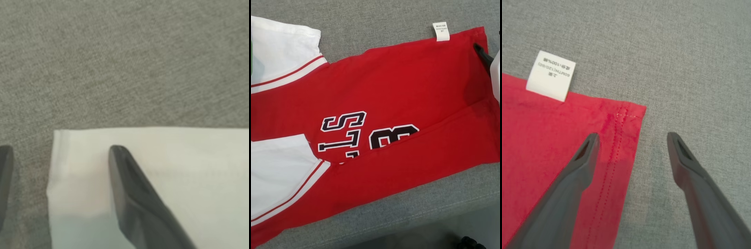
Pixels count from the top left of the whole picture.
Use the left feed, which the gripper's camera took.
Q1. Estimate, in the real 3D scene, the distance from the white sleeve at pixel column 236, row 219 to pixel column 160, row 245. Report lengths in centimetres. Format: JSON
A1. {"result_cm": 5.2}

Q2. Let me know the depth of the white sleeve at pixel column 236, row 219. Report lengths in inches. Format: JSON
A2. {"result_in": 4.5}

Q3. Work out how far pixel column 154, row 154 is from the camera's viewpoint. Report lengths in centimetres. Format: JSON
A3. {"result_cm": 12.0}

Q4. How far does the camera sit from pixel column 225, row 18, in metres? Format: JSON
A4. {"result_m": 0.154}

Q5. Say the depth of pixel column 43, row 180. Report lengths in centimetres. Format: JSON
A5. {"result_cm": 11.0}

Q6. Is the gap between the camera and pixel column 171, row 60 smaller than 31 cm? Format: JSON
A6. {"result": true}

